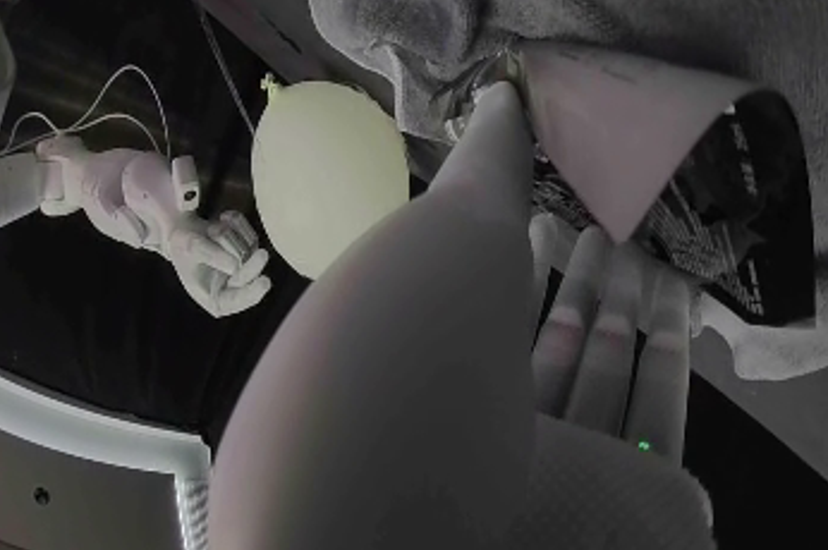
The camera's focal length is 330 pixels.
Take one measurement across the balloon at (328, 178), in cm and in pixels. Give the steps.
True span ≈ 14.4 cm
Edge pixels: (253, 187), (408, 169)
Apparent span = √((408 - 253)² + (187 - 169)²) = 156 px
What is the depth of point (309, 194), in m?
0.27
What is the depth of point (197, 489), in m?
1.22
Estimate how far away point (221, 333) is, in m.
1.37
